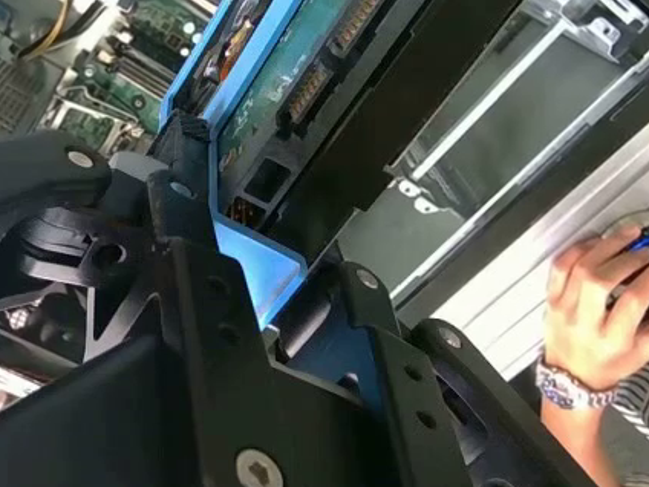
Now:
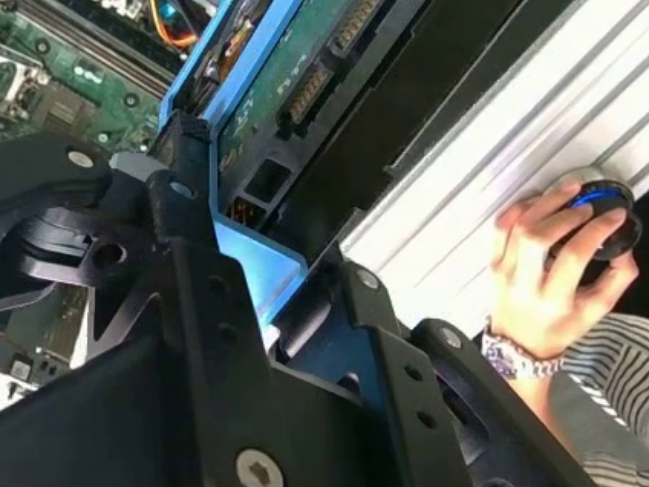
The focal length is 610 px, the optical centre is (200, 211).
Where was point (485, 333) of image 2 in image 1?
[540, 363]
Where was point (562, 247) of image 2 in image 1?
[624, 289]
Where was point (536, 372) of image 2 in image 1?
[591, 403]
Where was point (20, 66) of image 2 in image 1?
[117, 121]
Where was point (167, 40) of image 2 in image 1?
hidden
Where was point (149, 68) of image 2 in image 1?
hidden
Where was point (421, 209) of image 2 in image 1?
hidden
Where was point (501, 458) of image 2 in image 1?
on the gripper
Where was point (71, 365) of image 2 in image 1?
hidden
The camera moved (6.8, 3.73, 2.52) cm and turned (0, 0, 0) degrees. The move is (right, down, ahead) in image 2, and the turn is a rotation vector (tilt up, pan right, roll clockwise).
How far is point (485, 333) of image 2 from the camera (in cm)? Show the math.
In image 1: (540, 363)
Lens distortion: small
Corrected for the turn = (540, 363) rotated by (0, 0, 0) degrees = (540, 363)
Disparity in x = 540 - 485 = 55 px
Pixels from centre = 540 - 200 = 340 px
Depth = (focal length × move right - pixels from centre × move ahead) / disparity = (610 × 6.8 - 340 × 2.52) / 55 = (4148 - 856.8) / 55 = 3291.2 / 55 = 59.8 cm
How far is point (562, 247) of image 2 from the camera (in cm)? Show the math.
In image 1: (624, 289)
Lens distortion: too large to triangulate
Depth ≈ 47.7 cm
